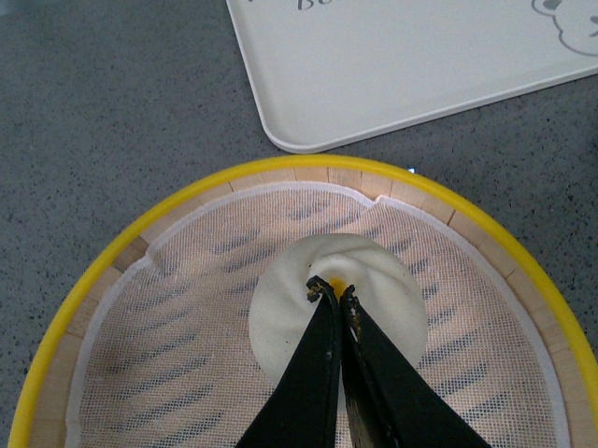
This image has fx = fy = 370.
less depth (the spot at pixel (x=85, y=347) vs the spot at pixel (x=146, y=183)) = spot at pixel (x=85, y=347)
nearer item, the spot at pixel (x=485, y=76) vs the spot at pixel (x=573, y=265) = spot at pixel (x=573, y=265)
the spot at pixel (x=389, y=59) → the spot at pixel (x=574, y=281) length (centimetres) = 21.4
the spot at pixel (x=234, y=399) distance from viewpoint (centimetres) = 17.1
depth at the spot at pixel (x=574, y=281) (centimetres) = 20.1
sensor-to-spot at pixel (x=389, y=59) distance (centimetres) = 30.8
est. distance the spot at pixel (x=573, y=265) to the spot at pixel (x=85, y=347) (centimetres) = 25.6
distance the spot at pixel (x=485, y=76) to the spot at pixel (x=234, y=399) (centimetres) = 28.6
